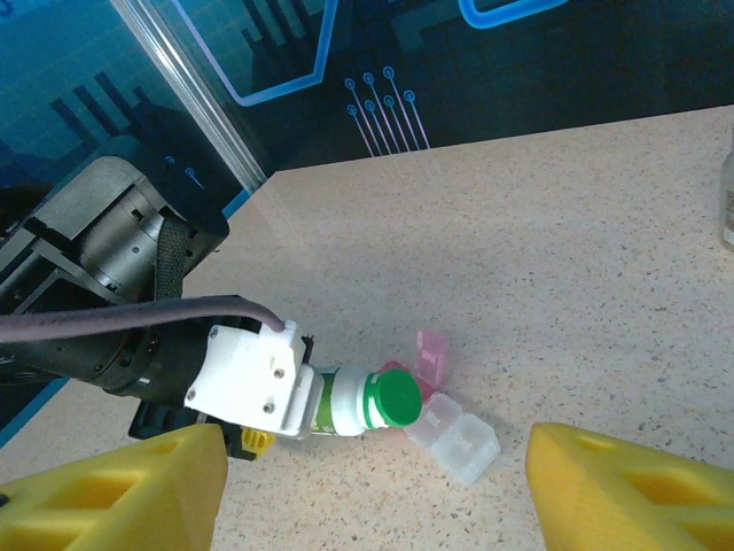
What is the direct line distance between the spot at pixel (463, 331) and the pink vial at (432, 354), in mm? Close to 38mm.
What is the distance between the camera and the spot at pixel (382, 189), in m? Depth: 0.653m.
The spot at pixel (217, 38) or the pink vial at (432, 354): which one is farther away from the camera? The spot at pixel (217, 38) is further away.
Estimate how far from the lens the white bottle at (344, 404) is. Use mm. Maybe 272mm.
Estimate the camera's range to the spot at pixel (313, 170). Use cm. It's 83.4cm away.
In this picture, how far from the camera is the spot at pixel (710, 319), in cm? Around 30.3cm.
